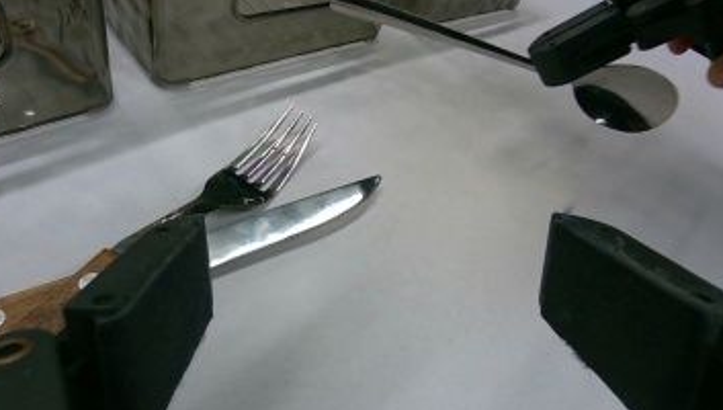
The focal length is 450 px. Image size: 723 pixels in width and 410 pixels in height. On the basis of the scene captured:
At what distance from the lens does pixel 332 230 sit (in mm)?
183

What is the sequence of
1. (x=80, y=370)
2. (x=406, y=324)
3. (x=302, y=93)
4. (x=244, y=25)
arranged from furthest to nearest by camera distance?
1. (x=302, y=93)
2. (x=244, y=25)
3. (x=406, y=324)
4. (x=80, y=370)

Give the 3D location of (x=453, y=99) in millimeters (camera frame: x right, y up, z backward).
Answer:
(56, 64, -273)

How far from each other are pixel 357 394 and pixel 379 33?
0.232m

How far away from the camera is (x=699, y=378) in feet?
0.207

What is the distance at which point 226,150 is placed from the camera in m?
0.192

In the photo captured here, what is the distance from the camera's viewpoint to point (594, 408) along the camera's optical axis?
0.168m

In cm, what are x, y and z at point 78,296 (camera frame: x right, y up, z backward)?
(-4.1, -1.3, -6.2)

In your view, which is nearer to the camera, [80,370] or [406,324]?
[80,370]

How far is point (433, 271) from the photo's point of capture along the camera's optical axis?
185mm

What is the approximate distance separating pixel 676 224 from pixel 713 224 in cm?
3.2

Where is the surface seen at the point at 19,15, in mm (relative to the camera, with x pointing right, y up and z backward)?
(-108, 60, -135)

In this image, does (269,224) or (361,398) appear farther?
(269,224)

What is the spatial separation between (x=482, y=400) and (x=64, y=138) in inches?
7.31

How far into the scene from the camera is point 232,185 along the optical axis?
0.579 feet

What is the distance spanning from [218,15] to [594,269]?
17.8cm

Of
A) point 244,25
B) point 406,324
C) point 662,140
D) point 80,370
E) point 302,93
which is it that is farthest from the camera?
point 662,140

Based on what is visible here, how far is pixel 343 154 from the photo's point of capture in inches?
8.36

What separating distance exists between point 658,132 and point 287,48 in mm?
272

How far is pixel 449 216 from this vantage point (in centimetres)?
20.9

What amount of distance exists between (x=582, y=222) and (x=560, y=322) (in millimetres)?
21

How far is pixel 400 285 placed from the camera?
175 mm

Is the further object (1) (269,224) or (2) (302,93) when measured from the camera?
(2) (302,93)
